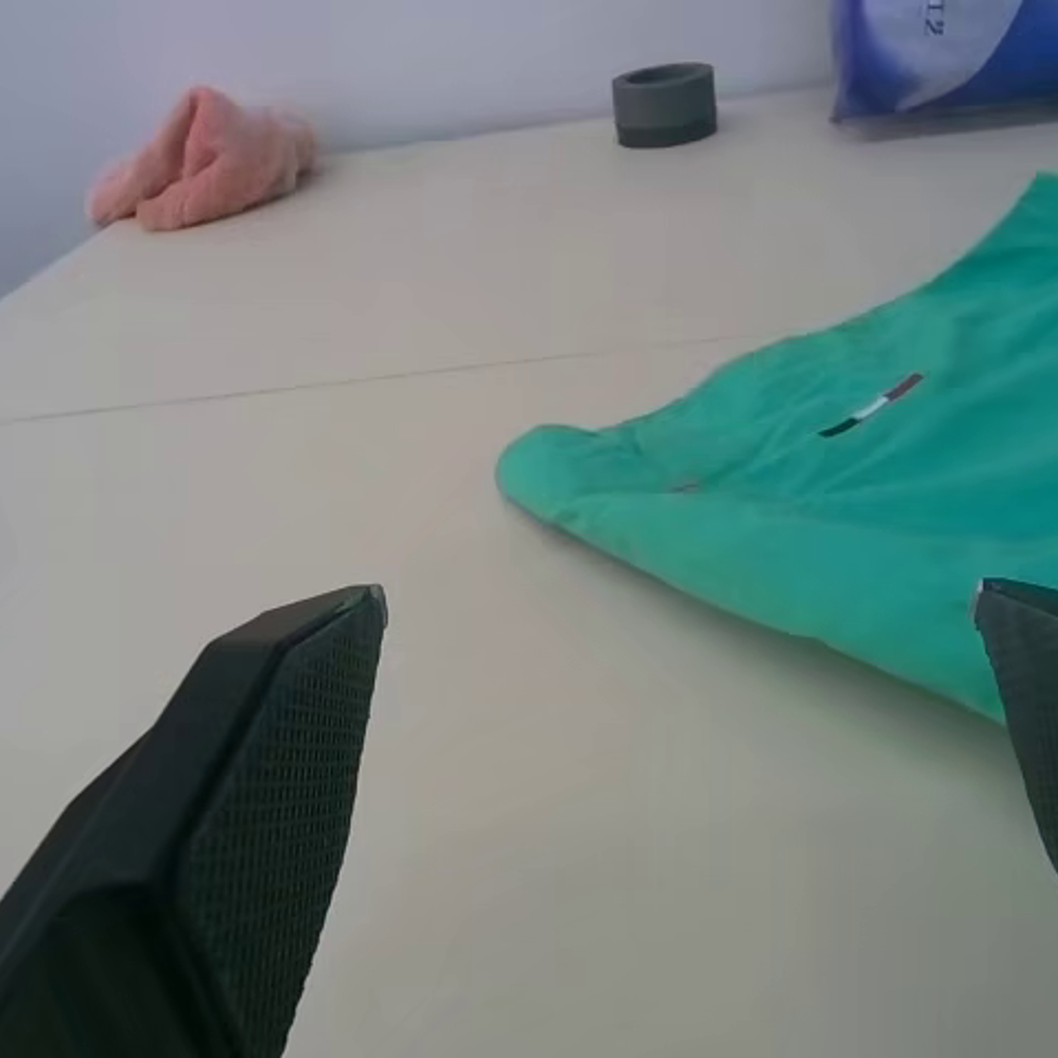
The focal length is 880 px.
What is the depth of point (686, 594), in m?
0.196
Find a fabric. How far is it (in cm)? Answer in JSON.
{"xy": [219, 159], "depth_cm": 55.9}
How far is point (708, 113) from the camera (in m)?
0.537
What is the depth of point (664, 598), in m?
0.210
